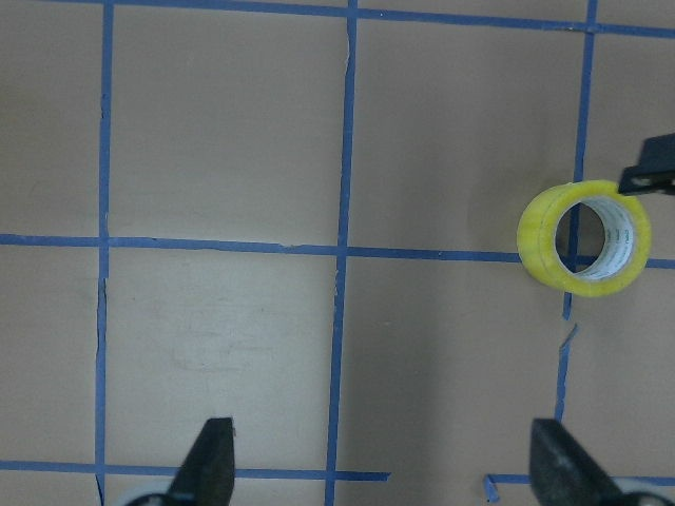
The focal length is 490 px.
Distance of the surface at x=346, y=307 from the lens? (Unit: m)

0.504 m

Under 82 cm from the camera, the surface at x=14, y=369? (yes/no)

yes

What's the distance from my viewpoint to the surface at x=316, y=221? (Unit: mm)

497 mm

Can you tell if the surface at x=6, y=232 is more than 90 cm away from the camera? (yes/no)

no

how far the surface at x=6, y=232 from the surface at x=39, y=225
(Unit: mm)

33 mm

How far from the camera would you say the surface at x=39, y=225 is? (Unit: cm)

48.6 cm

